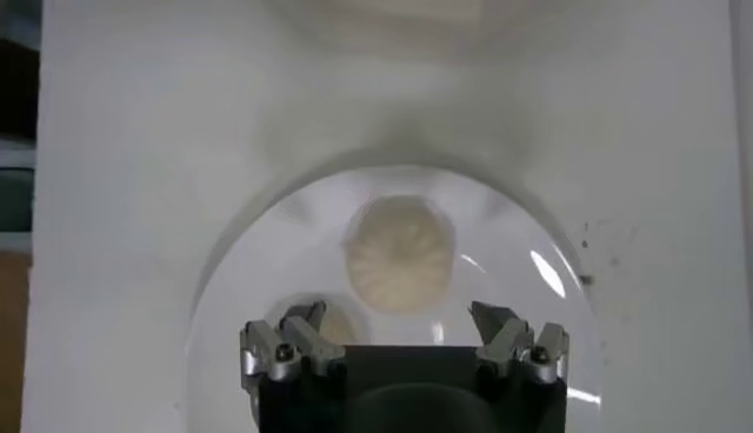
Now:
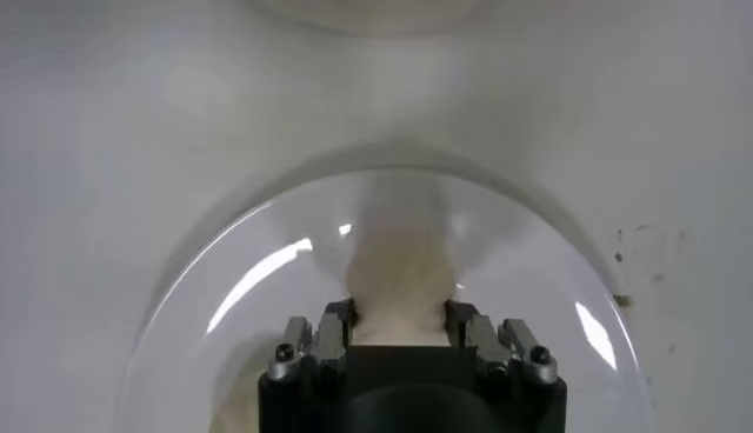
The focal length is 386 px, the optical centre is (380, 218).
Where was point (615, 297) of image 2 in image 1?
[581, 277]
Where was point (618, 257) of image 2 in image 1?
[584, 243]
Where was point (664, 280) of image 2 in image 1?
[620, 264]
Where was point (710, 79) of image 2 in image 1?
[660, 101]
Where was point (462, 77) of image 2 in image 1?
[459, 91]
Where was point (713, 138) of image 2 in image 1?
[662, 149]
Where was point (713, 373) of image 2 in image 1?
[658, 342]
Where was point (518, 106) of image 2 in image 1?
[504, 117]
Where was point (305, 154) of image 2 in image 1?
[328, 151]
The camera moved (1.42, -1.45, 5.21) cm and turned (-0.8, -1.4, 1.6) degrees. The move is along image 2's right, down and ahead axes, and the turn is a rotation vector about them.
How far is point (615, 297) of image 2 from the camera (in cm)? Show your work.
Same point in image 1: (581, 277)
Lens distortion: small
Without the rotation = (581, 277) rotated by (0.8, 1.4, -1.6) degrees = (594, 266)
Disparity in y = 266 - 297 = -31 px
Pixels from centre = 266 - 218 = 48 px
Depth = (focal length * move down - pixels from centre * move ahead) / disparity = (386 * (-1.45) - 48 * 5.21) / (-31) = (-559.7 - 250.08) / (-31) = -809.78 / (-31) = 26.1 cm
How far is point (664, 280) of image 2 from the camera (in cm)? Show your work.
Same point in image 1: (620, 264)
Lens distortion: small
Without the rotation = (620, 264) rotated by (0.8, 1.4, -1.6) degrees = (634, 252)
Disparity in x = 634 - 664 = -30 px
Pixels from centre = 634 - 380 = 254 px
Depth = (focal length * move right - pixels from centre * move ahead) / disparity = (386 * 1.42 - 254 * 5.21) / (-30) = (548.12 - 1323.34) / (-30) = -775.22 / (-30) = 25.8 cm
